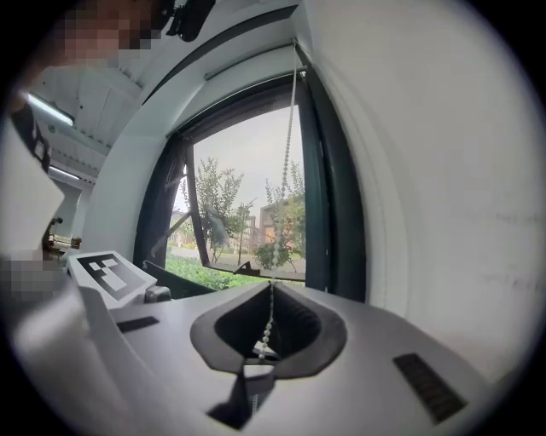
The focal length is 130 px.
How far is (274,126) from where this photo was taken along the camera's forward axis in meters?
0.457

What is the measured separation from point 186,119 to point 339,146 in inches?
28.56

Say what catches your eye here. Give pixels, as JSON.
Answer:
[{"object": "chain", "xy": [290, 128]}]

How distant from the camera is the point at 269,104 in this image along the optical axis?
434mm

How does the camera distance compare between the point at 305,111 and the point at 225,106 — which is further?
the point at 225,106

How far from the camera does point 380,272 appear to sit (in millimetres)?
103

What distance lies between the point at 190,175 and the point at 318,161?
697mm

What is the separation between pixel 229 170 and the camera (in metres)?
0.547

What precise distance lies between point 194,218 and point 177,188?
18.6 centimetres

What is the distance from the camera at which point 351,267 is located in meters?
0.139

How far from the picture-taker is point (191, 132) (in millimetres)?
553

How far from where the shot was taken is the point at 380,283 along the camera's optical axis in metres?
0.099

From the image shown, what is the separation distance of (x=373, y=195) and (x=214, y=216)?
0.641m

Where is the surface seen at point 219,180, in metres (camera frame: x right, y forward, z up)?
(-0.262, 0.570, 0.177)

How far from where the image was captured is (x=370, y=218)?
13.0 cm

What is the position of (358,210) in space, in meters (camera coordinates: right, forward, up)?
(0.110, 0.152, 0.010)

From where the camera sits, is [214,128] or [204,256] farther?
[204,256]

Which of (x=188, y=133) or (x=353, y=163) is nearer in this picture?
(x=353, y=163)
